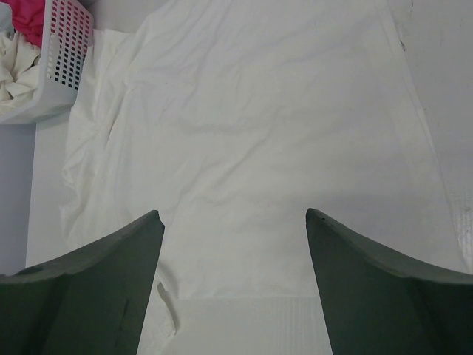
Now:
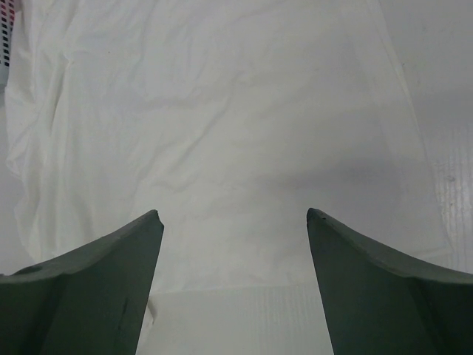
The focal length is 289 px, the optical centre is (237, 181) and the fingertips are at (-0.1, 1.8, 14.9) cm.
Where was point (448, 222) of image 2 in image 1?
[464, 247]
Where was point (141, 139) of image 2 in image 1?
[188, 158]
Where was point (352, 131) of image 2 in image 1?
[378, 163]
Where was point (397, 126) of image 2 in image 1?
[419, 161]
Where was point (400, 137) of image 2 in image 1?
[421, 170]
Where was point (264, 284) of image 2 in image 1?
[291, 295]
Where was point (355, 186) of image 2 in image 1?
[379, 210]
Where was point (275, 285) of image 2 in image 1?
[301, 296]
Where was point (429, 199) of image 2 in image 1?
[446, 225]
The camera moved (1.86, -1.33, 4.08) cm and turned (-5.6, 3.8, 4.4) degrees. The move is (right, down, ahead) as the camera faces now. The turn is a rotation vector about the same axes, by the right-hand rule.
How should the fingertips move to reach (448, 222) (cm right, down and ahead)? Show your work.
Same point in image 1: (464, 247)
Lens distortion: small
Corrected for the turn = (464, 247) rotated by (5.6, -3.8, -4.4) degrees = (435, 200)
Parallax in y = 200 − 222 = -22 px
Pixels from centre = 200 − 181 = 19 px
Depth = (focal length × move down − pixels from centre × move ahead) ÷ parallax = (289 × (-1.33) − 19 × 4.08) ÷ (-22) = (-384.37 − 77.52) ÷ (-22) = -461.89 ÷ (-22) = 21.0 cm
Right of the camera ≈ 15.5 cm
Down from the camera ≈ 3.0 cm
Offset = (right, down, depth) − fingertips = (15.5, 3.0, 21.0) − (-0.1, 1.8, 14.9) = (15.6, 1.2, 6.1) cm
Would closing now pinch that exact spot? no
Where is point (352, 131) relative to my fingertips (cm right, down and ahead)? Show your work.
Same point in image 1: (378, 163)
Lens distortion: small
Corrected for the turn = (378, 163) rotated by (5.6, -3.8, -4.4) degrees = (354, 125)
Parallax in y = 125 − 131 = -6 px, too small to triangulate
Depth by eye ≈ 23.4 cm
Right of the camera = (x − centre x) × depth ÷ focal length = (352 − 237) × 23.4 ÷ 289 = 9.3 cm
Down from the camera = (y − centre y) × depth ÷ focal length = (131 − 181) × 23.4 ÷ 289 = -4.0 cm
Offset = (right, down, depth) − fingertips = (9.3, -4.0, 23.4) − (-0.1, 1.8, 14.9) = (9.4, -5.8, 8.5) cm
Would closing now pinch that exact spot? no
